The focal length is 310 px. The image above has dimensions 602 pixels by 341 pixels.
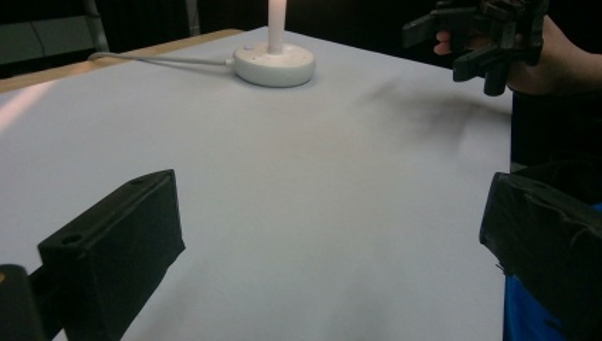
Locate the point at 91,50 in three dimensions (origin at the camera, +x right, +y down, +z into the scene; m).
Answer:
(-1.131, -0.649, 1.656)

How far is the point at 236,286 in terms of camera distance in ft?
0.575

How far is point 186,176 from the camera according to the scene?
24.8 cm

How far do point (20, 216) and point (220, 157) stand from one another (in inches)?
5.57

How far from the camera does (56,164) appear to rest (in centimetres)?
24.6

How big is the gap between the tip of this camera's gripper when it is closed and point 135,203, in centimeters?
6.3

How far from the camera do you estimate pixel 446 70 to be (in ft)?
1.795

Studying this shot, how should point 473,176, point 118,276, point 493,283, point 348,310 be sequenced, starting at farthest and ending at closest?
point 473,176 → point 493,283 → point 348,310 → point 118,276

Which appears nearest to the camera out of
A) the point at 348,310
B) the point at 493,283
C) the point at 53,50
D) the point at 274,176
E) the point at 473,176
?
the point at 348,310

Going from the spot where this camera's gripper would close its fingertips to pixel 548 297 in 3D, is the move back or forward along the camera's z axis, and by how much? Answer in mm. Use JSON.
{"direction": "back", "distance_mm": 42}

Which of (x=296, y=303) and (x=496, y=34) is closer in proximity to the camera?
(x=296, y=303)

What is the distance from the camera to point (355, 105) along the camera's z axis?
389mm

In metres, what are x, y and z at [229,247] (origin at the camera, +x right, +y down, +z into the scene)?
(-0.045, 0.050, 0.196)

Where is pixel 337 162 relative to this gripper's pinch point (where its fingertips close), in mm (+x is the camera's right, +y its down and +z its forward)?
(24, -13, 172)

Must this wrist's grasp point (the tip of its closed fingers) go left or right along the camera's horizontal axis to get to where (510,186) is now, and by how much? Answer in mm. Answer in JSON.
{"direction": "right", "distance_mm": 44}

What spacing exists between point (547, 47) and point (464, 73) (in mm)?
128

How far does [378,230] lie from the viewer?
220mm

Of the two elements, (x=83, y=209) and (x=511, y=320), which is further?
(x=83, y=209)

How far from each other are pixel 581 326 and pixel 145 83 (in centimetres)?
43.6

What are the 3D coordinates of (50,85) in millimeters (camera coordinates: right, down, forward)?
(-293, -99, 358)

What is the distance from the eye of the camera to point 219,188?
9.51 inches

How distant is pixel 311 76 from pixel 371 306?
0.340 meters

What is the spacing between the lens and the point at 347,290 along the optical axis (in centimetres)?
17.9

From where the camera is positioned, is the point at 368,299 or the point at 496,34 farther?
the point at 496,34

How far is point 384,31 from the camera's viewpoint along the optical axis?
2.051ft

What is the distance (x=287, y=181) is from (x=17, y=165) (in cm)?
21.4

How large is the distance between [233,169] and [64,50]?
180.3cm
